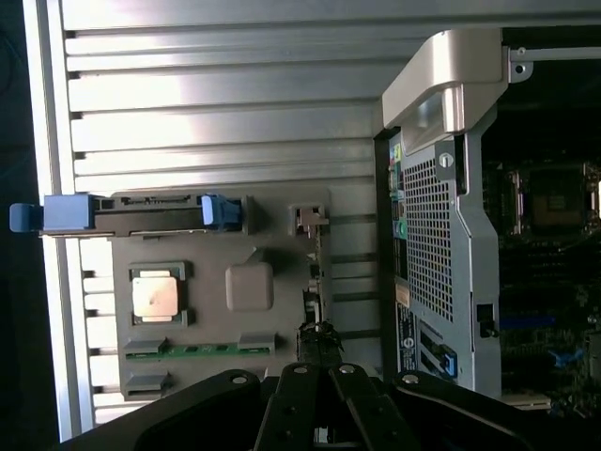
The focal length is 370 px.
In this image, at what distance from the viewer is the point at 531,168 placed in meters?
0.362

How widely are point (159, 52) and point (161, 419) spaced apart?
1.240 ft

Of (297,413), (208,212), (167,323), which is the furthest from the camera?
(167,323)

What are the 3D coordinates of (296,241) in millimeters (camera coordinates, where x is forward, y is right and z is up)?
(373, -3, -12)

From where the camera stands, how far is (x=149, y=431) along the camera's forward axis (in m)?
0.078

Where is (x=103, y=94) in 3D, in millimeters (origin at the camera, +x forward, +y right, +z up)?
(369, -197, 136)

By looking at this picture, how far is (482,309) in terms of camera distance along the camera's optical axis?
0.214 meters

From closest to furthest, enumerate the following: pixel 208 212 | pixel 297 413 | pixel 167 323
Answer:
pixel 297 413
pixel 208 212
pixel 167 323

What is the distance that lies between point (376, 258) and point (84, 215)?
0.265 m

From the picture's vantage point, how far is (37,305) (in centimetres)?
124.1

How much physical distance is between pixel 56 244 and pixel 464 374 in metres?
0.382

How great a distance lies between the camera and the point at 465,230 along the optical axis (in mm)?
217

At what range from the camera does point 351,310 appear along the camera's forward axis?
14.99 inches

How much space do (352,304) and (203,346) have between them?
0.509 feet

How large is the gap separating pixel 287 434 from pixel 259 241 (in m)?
0.299

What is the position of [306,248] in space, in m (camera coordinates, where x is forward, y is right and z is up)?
(0.373, 0.007, -0.019)

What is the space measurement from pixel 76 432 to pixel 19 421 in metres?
1.215

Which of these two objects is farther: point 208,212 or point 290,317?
point 290,317

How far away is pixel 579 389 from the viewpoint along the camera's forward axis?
0.373 meters

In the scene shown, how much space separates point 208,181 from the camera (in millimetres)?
373

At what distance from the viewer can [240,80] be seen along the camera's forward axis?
0.370 m

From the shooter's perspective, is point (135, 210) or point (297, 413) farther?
point (135, 210)

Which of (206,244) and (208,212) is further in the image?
(206,244)
